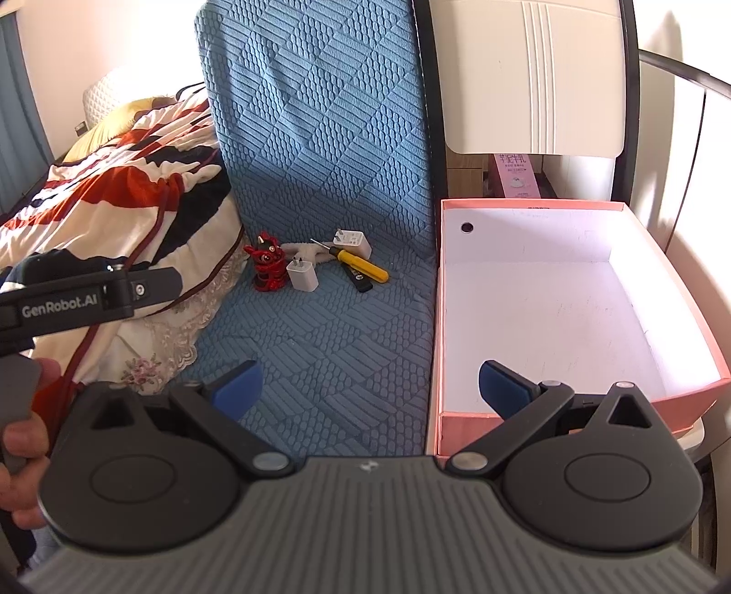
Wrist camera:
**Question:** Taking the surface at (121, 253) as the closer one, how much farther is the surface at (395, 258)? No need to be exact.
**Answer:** The depth of the surface at (395, 258) minus the depth of the surface at (121, 253) comes out to 7 inches.

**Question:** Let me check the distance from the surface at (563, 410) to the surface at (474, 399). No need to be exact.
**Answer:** The estimated distance from the surface at (474, 399) to the surface at (563, 410) is 12 inches.

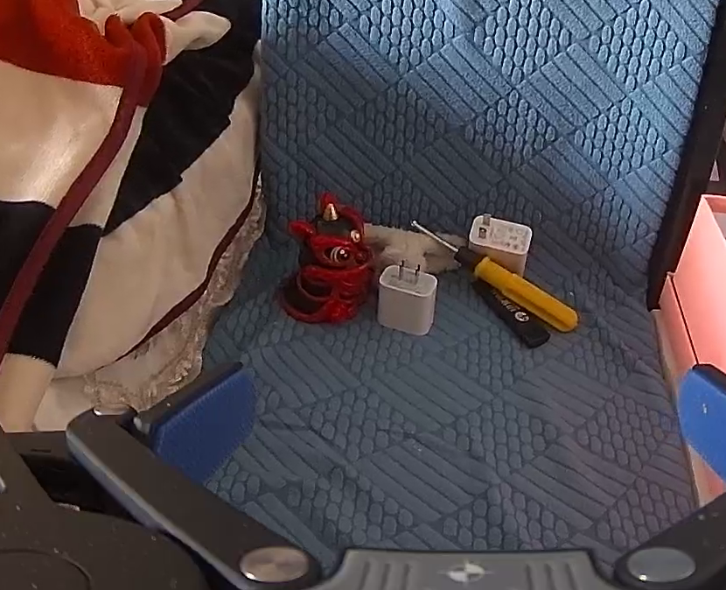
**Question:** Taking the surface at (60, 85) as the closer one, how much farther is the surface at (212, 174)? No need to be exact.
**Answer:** The depth of the surface at (212, 174) minus the depth of the surface at (60, 85) comes out to 4 inches.

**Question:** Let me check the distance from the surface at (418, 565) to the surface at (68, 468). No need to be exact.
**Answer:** The estimated distance from the surface at (68, 468) to the surface at (418, 565) is 2 inches.

